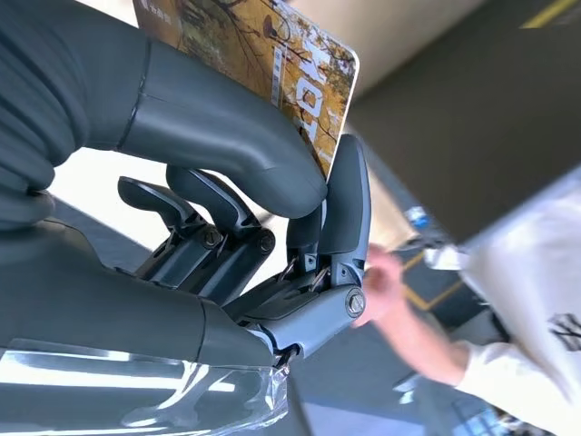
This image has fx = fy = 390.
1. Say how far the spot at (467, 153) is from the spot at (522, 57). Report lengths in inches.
3.5
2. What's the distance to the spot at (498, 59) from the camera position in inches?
10.1
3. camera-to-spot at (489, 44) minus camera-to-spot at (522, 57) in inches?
1.5
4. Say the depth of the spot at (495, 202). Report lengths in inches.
6.8
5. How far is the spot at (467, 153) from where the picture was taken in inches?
8.3
